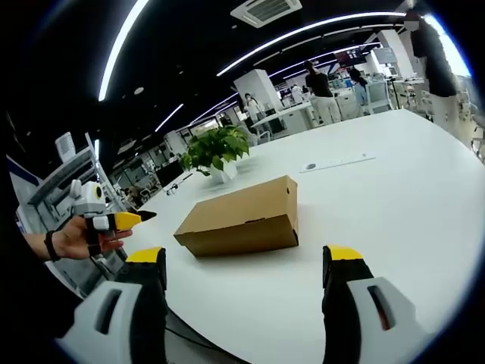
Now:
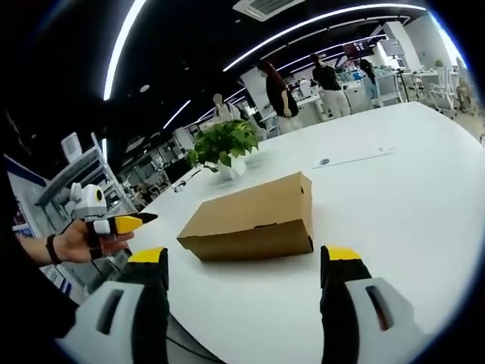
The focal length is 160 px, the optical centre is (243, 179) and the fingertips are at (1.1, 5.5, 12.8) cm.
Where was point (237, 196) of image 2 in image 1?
[229, 197]
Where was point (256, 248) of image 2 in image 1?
[247, 242]
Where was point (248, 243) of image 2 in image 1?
[239, 238]
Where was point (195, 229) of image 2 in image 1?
[191, 226]
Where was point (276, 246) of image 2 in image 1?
[264, 240]
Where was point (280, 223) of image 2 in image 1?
[267, 218]
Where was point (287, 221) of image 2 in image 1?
[274, 216]
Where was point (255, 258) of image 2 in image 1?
[245, 252]
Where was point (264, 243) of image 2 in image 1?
[254, 238]
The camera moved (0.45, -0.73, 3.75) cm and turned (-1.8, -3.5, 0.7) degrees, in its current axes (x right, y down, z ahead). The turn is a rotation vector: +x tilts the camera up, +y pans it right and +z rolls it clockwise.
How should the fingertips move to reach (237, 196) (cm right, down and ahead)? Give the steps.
In image 1: (229, 197)
Lens distortion: small
Without the rotation = (229, 197) rotated by (1.8, 3.5, -0.7) degrees = (239, 192)
Disparity in y = 192 - 196 = -4 px, too small to triangulate
Estimated depth ≈ 38.0 cm
Right of the camera ≈ -1.3 cm
Down from the camera ≈ 4.2 cm
From the fingertips = (right, down, depth) - fingertips = (-1.3, 4.2, 38.0) - (1.1, 5.5, 12.8) = (-2.4, -1.3, 25.2) cm
Between the fingers? no
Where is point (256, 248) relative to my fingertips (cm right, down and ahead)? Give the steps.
In image 1: (247, 242)
Lens distortion: small
Without the rotation = (247, 242) rotated by (1.8, 3.5, -0.7) degrees = (257, 236)
Disparity in y = 236 - 248 = -12 px
Pixels from centre = 236 - 179 = 57 px
Depth = (focal length × move down - pixels from centre × move ahead) / disparity = (160 × (-0.73) - 57 × 3.75) / (-12) = (-116.8 - 213.75) / (-12) = -330.55 / (-12) = 27.5 cm
Right of the camera ≈ 2.5 cm
Down from the camera ≈ 12.8 cm
From the fingertips = (right, down, depth) - fingertips = (2.5, 12.8, 27.5) - (1.1, 5.5, 12.8) = (1.4, 7.3, 14.7) cm
Between the fingers? no
